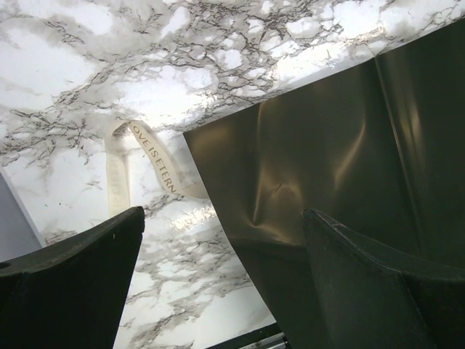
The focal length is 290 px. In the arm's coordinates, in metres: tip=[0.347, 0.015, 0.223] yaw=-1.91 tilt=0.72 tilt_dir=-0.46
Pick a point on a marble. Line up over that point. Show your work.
Marble: at (173, 65)
Spot straight below the gripper: (212, 169)
Error right in the picture ≈ -0.043 m
Error up in the picture ≈ 0.118 m
Picture right, in the arm's axes = (cos(yaw), sin(yaw)) = (cos(-1.91), sin(-1.91)) = (-0.333, -0.943)
Picture up, in the arm's axes = (-sin(yaw), cos(yaw)) = (0.943, -0.333)
Move = error right · picture right + error up · picture up = -0.043 · (-0.333, -0.943) + 0.118 · (0.943, -0.333) = (0.126, 0.001) m
Goal = tip + move = (0.347, 0.015) + (0.126, 0.001) = (0.473, 0.016) m
Length of the move = √(0.126² + 0.001²) = 0.126 m
Lined up to begin with (within 0.02 m)? 0.126 ≥ 0.02, so no
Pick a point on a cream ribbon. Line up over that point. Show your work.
Cream ribbon: at (117, 174)
Spot straight below the gripper: (212, 169)
Error right in the picture ≈ -0.115 m
Error up in the picture ≈ -0.008 m
Picture right, in the arm's axes = (cos(yaw), sin(yaw)) = (cos(-1.91), sin(-1.91)) = (-0.333, -0.943)
Picture up, in the arm's axes = (-sin(yaw), cos(yaw)) = (0.943, -0.333)
Move = error right · picture right + error up · picture up = -0.115 · (-0.333, -0.943) + (-0.008) · (0.943, -0.333) = (0.031, 0.111) m
Goal = tip + move = (0.347, 0.015) + (0.031, 0.111) = (0.378, 0.126) m
Length of the move = √(0.031² + 0.111²) = 0.115 m
Lined up to begin with (within 0.02 m)? 0.115 ≥ 0.02, so no
